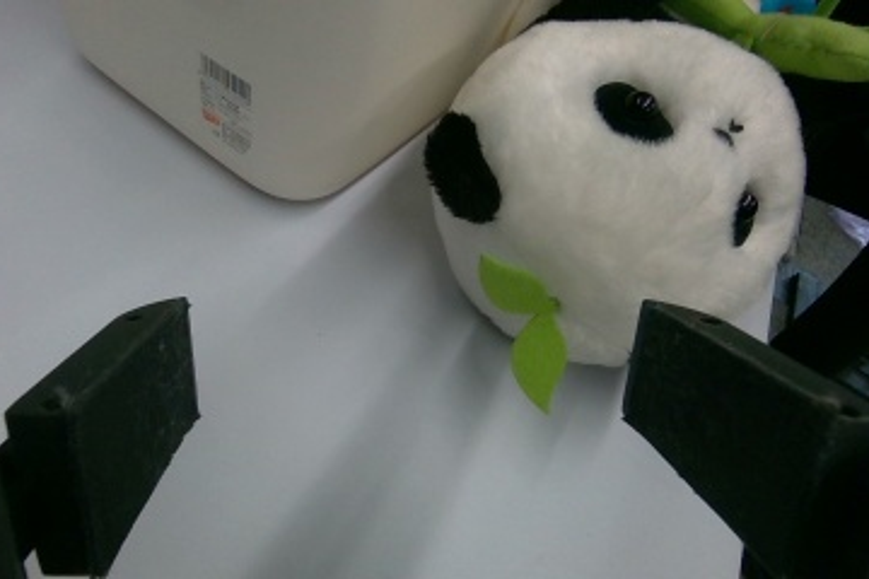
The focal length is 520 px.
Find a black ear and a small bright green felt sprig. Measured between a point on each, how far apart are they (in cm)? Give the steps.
Black ear: pixel (462, 177), depth ≈ 17.2 cm
Small bright green felt sprig: pixel (515, 290), depth ≈ 17.3 cm
Gap across the image ≈ 4.1 cm
Depth gap = 17.3 - 17.2 = 0.1 cm
Distance = √(gap across the image² + depth gap²) = √(4.1² + 0.1²) = 4.1 cm
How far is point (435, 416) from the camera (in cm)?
20.0
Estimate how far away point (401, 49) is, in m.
0.19
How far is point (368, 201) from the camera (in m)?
0.25
